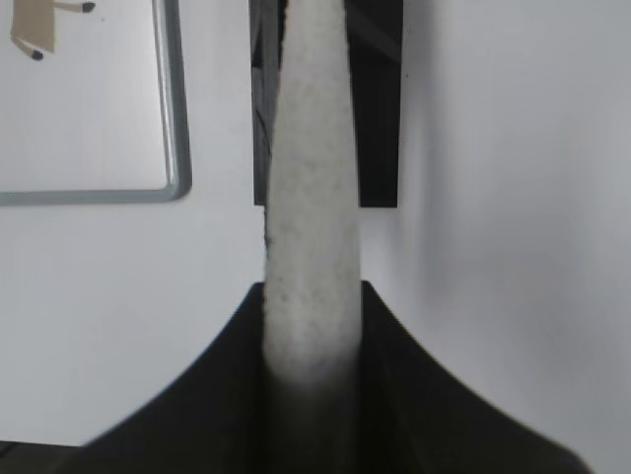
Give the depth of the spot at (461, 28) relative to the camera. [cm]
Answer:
24.6
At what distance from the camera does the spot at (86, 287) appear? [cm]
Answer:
28.9
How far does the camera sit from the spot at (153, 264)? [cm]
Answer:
28.3
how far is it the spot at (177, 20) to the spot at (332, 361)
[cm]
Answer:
22.7
